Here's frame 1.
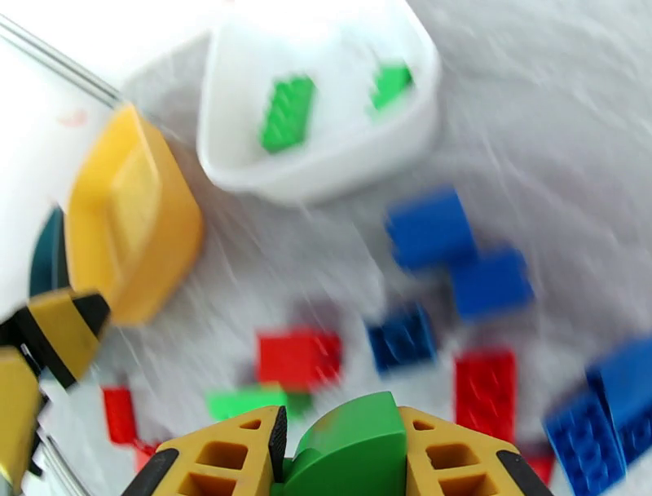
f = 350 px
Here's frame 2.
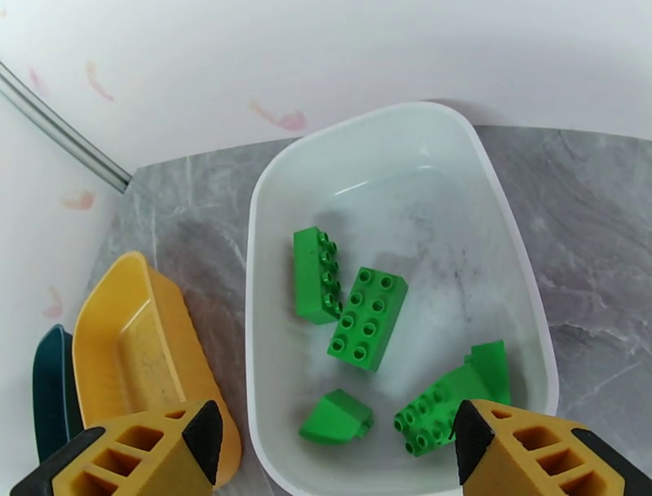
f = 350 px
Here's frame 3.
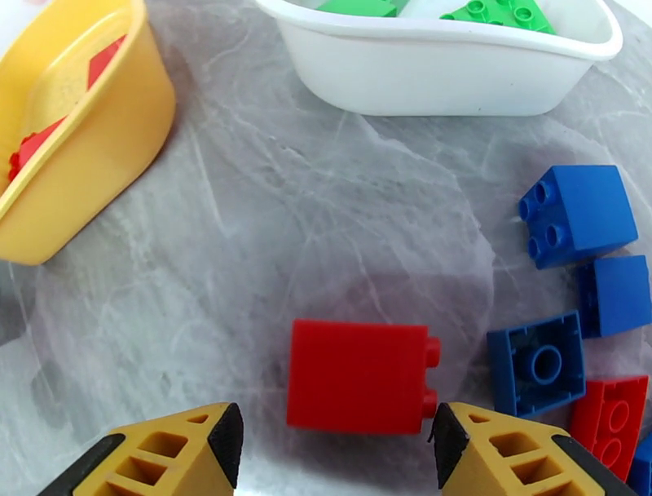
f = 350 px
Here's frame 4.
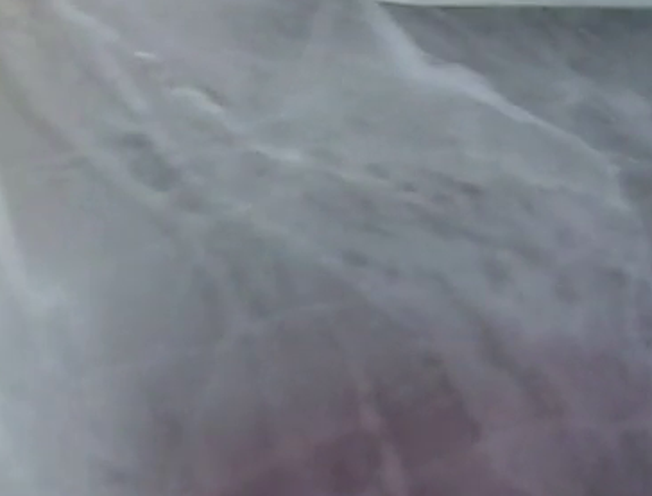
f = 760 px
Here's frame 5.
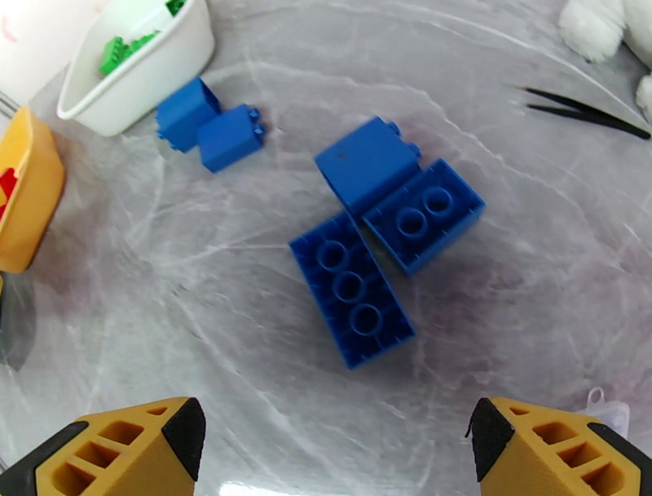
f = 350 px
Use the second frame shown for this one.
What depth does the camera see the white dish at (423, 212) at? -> 254mm
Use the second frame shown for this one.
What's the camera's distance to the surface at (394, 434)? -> 196mm
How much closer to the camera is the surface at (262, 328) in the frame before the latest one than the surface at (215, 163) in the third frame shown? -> 33mm
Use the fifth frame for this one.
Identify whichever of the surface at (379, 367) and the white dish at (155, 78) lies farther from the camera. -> the white dish at (155, 78)
